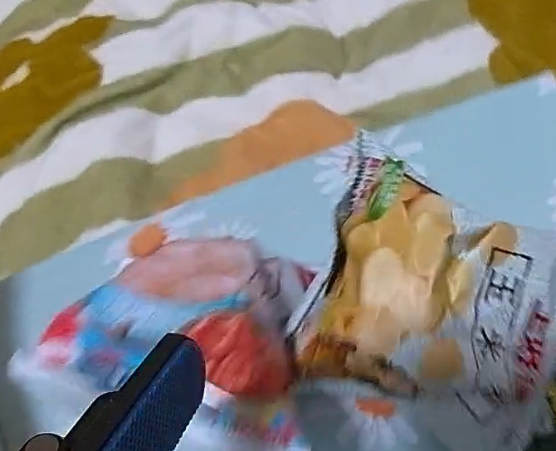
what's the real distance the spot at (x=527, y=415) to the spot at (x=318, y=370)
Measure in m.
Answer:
0.10 m.
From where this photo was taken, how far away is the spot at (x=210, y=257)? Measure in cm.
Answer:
20 cm.
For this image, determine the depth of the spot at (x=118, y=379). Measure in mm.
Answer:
171 mm.
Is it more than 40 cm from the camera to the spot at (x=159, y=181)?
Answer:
Yes.
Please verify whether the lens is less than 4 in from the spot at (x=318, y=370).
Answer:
No.
